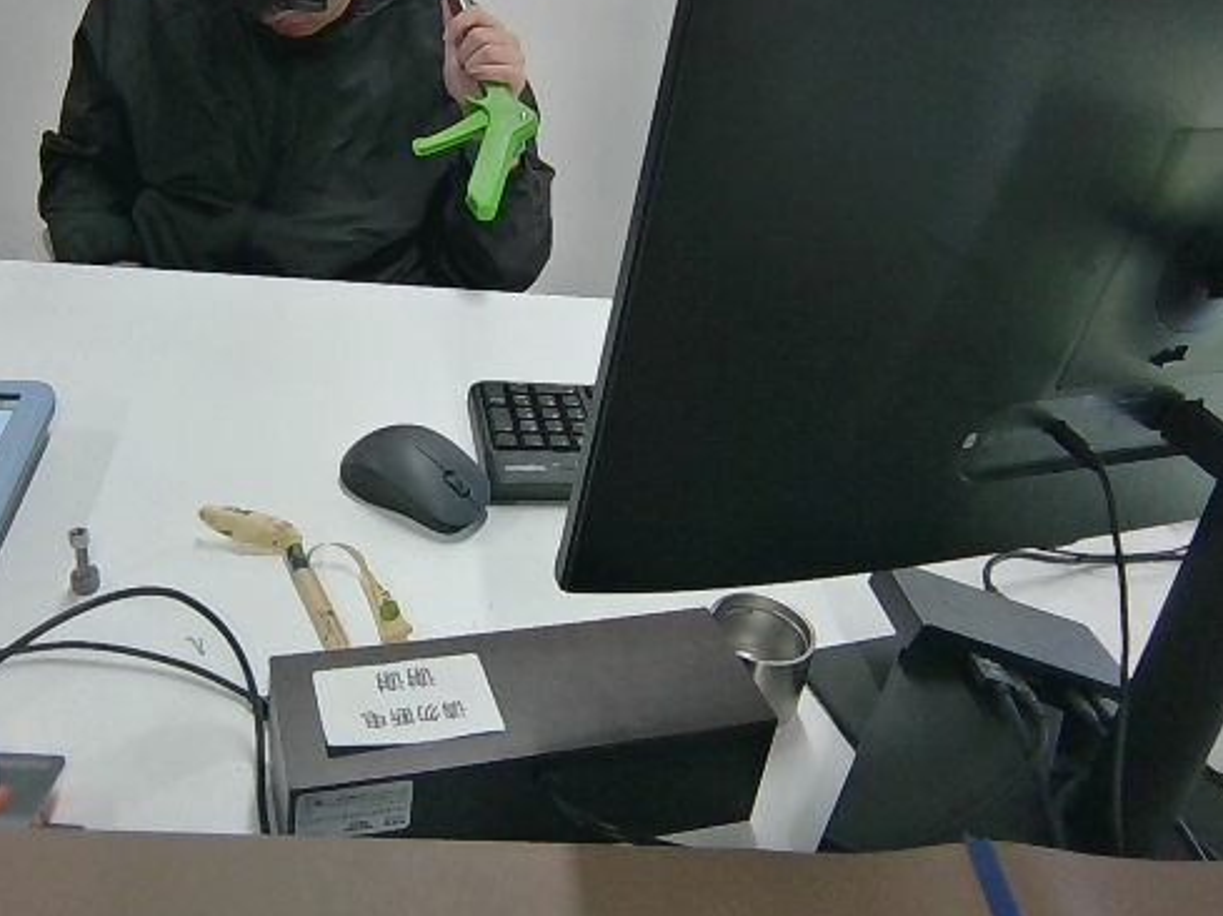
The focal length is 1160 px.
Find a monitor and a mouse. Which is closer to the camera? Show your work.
Monitor: at (954, 203), depth ≈ 42.7 cm
Mouse: at (408, 471), depth ≈ 75.6 cm
Comparison: 42.7 < 75.6
Closer: monitor
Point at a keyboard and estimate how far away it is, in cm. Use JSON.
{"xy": [526, 421], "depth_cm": 84.2}
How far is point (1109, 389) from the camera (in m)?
0.509
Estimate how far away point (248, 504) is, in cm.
75.8
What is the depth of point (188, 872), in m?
0.398
